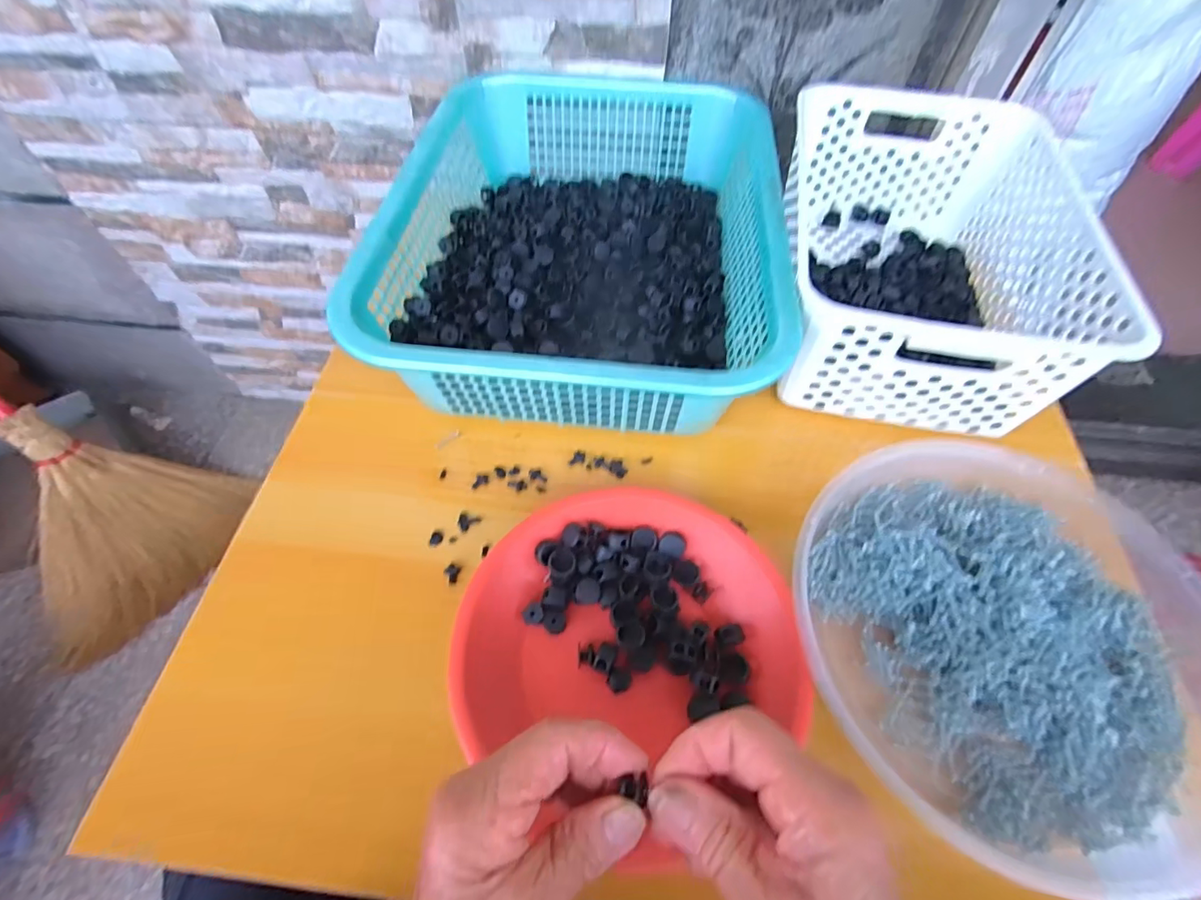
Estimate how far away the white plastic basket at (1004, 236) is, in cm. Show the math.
Edges: (804, 332), (1162, 332)
Physical span ≈ 29.9 cm
Span in the image = 1162 − 804 = 358 px
Focal length ≈ 530 px
Depth = focal length × physical span ÷ span in the image = 530 × 29.9 ÷ 358 = 44.3 cm
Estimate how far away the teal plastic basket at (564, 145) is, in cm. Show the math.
Edges: (325, 311), (802, 314)
Physical span ≈ 40.1 cm
Span in the image = √((802 − 325)² + (314 − 311)²) = 477 px
Depth = focal length × physical span ÷ span in the image = 530 × 40.1 ÷ 477 = 44.6 cm
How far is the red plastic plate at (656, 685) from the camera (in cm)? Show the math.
Edges: (446, 677), (811, 677)
Physical span ≈ 21.0 cm
Span in the image = 811 − 446 = 365 px
Depth = focal length × physical span ÷ span in the image = 530 × 21.0 ÷ 365 = 30.5 cm
